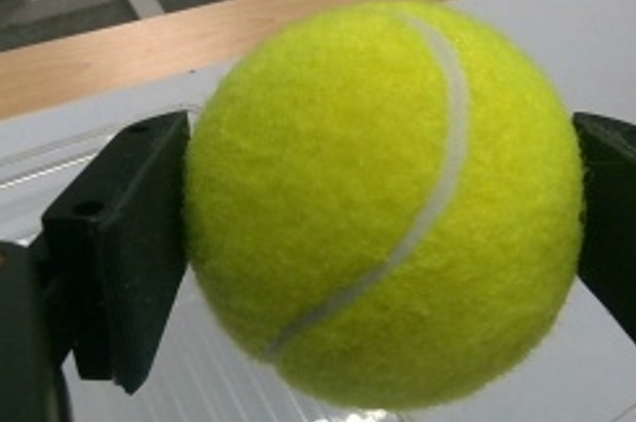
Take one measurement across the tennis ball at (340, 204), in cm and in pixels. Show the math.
Physical size ≈ 6.6 cm
Edges: (186, 204), (579, 204)
Size in the image = 579 - 186 = 393 px
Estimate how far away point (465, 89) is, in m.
0.084
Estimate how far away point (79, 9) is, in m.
1.620
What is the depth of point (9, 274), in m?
0.072
